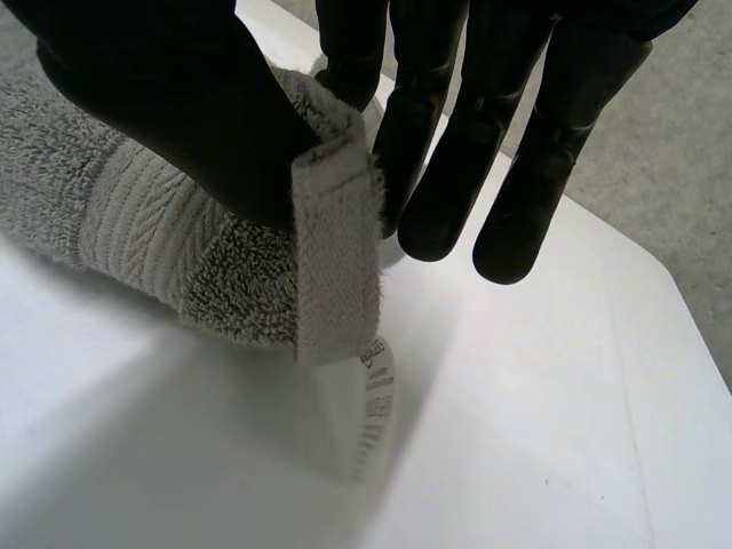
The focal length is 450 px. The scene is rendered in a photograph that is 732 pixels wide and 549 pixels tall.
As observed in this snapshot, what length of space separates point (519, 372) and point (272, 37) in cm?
51.3

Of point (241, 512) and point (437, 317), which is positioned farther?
point (437, 317)

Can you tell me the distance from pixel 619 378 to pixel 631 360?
4.3cm

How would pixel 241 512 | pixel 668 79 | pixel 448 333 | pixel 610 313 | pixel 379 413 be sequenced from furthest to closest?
pixel 668 79, pixel 610 313, pixel 448 333, pixel 379 413, pixel 241 512

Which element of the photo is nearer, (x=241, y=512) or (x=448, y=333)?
(x=241, y=512)

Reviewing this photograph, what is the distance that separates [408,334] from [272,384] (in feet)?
0.271

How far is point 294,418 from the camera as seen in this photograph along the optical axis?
15.4 centimetres

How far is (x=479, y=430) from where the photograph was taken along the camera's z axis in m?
0.194

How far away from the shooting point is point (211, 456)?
0.131 meters

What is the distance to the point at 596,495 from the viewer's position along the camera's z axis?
202mm

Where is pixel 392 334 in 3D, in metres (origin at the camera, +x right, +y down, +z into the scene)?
(0.015, 0.030, 0.214)

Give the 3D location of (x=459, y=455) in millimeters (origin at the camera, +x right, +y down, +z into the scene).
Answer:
(39, 73, 178)

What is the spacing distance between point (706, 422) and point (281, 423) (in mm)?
328

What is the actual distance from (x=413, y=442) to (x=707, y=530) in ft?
0.581

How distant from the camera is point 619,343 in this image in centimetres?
34.1

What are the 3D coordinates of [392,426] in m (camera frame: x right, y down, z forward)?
(0.012, 0.059, 0.172)

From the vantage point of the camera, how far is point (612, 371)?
0.302 metres

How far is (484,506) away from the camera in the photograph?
166 mm

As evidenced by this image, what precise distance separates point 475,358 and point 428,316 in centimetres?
3.2

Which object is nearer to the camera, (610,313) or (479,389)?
(479,389)

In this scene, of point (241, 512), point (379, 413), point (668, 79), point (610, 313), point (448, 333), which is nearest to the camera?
point (241, 512)

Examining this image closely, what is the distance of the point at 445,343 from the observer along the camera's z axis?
9.01 inches

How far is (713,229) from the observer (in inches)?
23.91
